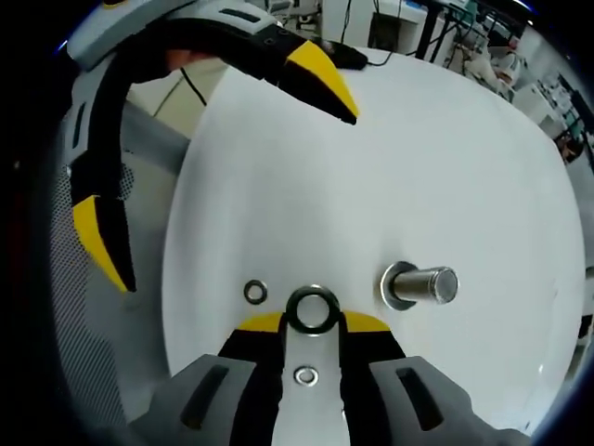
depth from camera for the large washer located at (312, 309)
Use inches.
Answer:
5.4 inches
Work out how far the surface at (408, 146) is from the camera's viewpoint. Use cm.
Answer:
17.1 centimetres
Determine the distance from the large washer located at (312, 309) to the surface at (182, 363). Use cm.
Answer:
13.8 centimetres
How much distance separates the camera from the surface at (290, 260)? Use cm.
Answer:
14.7 centimetres
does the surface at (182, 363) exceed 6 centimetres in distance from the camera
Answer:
yes
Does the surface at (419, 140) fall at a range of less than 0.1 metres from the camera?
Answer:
no
